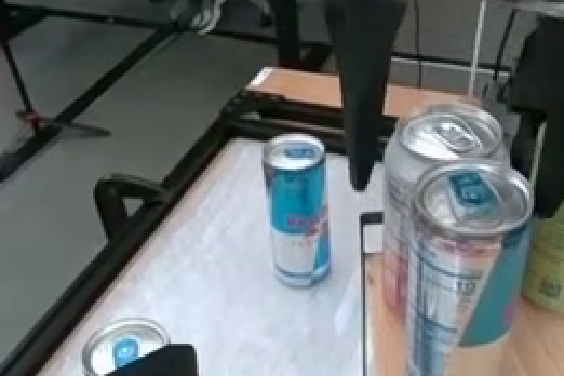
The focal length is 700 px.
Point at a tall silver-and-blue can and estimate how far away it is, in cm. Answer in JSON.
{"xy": [294, 154], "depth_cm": 58.1}
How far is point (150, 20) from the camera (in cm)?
303.4
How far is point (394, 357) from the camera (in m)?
0.40
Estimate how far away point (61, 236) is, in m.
1.98
